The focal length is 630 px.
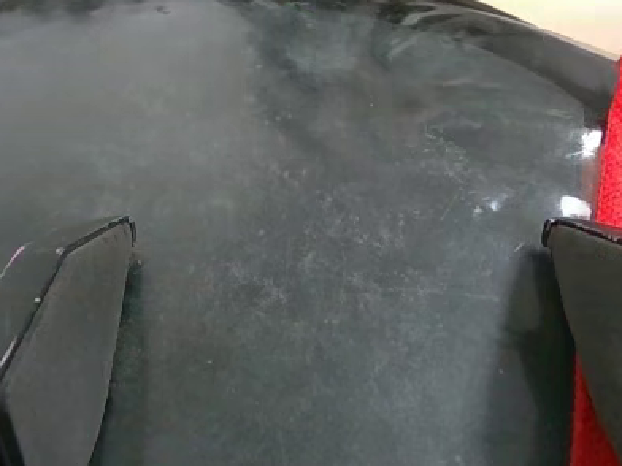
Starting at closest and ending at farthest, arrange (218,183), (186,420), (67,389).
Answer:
(67,389)
(186,420)
(218,183)

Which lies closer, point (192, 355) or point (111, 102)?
point (192, 355)

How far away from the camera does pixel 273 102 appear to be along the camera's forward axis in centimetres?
13.2

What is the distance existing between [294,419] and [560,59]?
9.3 cm

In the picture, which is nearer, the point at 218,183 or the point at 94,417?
the point at 94,417

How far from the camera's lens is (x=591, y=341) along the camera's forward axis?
9.1cm

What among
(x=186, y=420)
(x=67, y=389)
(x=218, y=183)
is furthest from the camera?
(x=218, y=183)

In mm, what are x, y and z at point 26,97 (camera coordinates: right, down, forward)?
(-62, -29, 131)

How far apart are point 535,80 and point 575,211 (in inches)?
1.32

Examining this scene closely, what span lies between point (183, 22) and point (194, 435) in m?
0.096

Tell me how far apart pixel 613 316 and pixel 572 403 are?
1.7cm

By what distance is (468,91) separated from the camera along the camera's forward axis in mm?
132

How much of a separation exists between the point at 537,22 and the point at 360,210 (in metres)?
0.095

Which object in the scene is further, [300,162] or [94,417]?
[300,162]

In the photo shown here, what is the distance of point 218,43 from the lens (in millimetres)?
142

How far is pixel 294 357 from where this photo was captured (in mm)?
99

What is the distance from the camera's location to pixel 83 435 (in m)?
0.079

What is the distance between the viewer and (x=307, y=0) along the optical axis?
0.491ft

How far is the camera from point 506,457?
91 millimetres

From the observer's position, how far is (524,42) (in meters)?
0.136

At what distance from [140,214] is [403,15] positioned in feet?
0.258

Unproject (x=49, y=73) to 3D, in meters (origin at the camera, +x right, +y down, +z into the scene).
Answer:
(-0.059, -0.036, 0.135)

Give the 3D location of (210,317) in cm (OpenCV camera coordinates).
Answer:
(-1.7, 1.4, 10.3)
